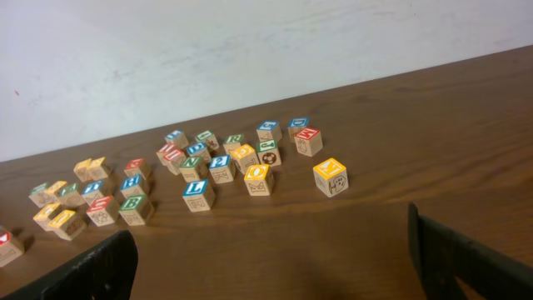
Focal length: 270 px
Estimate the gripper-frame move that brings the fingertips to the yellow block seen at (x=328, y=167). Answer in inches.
The gripper should go 3.0in right, 3.4in down and 8.7in forward.

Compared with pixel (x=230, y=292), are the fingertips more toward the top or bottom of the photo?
The fingertips are nearer the top of the photo than pixel (x=230, y=292).

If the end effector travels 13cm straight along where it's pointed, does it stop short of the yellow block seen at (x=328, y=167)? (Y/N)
Y

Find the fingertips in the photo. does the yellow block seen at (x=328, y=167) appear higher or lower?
The yellow block seen at (x=328, y=167) is higher in the photo.

